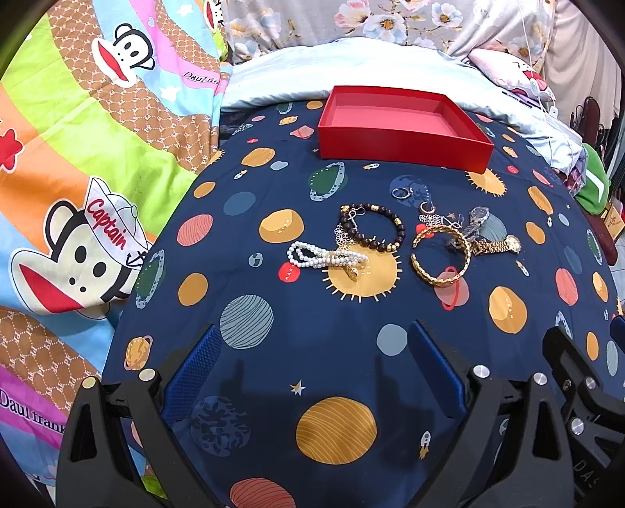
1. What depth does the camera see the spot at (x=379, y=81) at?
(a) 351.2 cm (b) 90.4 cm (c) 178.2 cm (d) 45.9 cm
d
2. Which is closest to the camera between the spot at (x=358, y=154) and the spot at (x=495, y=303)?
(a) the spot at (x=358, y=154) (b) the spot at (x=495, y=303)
b
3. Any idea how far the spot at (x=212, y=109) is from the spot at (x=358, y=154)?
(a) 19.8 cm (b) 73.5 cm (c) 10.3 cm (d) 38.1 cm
d
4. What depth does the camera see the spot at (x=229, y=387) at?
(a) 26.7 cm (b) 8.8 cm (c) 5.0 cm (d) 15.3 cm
d
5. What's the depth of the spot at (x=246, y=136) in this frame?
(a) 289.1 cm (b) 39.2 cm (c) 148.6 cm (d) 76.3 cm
b
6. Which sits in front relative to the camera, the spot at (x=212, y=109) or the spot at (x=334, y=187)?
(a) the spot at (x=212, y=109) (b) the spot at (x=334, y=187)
b
